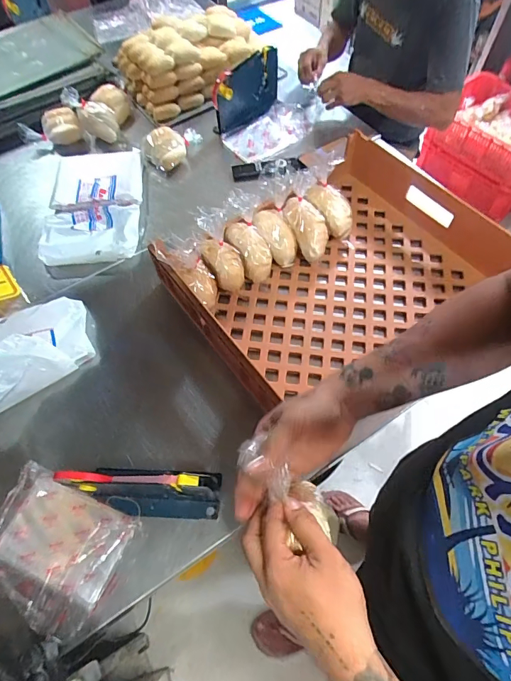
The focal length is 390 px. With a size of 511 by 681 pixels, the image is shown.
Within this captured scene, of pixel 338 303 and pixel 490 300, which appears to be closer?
pixel 490 300

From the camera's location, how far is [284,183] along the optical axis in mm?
733

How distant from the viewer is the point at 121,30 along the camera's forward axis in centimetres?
129.0

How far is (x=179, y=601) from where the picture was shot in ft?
3.692

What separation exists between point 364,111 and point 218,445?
94.4 centimetres

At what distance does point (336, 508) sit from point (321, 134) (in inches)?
42.99

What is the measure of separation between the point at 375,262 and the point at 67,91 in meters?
0.817

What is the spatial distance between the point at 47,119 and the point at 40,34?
1.063 ft

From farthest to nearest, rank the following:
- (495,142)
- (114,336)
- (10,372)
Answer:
(495,142)
(114,336)
(10,372)

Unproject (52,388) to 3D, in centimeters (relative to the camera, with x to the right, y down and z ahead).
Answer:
(-37.4, 8.8, 72.8)

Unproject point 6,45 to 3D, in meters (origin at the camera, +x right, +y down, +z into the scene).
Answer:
(-0.689, -0.816, 1.090)

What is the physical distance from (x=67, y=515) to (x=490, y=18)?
244.0 cm

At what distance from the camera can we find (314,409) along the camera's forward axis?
39.8 centimetres

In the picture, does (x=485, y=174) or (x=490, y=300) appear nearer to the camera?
(x=490, y=300)

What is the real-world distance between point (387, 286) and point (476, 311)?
394 millimetres

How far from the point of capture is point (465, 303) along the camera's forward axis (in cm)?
41.8

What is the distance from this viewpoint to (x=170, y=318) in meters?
0.829

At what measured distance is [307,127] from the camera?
994 mm

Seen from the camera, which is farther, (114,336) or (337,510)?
(337,510)

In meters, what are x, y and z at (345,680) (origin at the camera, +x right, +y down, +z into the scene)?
(0.066, 0.251, 0.291)

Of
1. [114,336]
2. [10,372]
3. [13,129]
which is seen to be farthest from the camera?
[13,129]

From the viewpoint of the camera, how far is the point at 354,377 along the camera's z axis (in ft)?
1.379

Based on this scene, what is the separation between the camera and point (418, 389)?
1.377 ft
